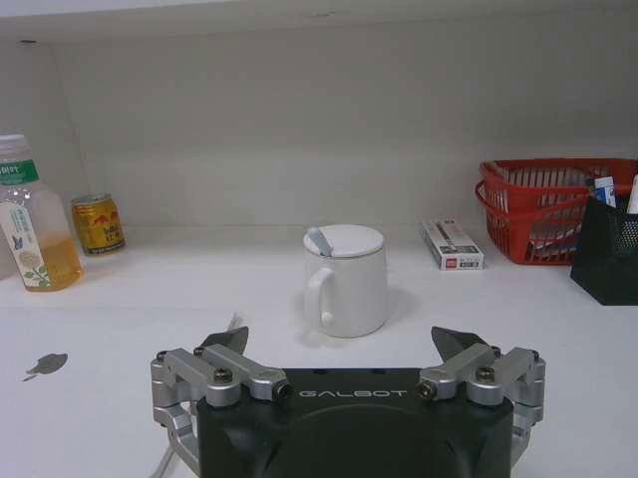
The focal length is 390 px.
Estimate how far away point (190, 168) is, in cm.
71.8
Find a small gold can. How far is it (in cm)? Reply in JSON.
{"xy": [99, 222], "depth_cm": 62.0}
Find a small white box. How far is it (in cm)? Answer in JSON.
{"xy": [453, 245], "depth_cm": 56.5}
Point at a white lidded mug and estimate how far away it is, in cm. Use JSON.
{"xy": [343, 280], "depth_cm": 38.5}
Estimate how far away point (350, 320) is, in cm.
40.1
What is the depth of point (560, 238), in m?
0.52
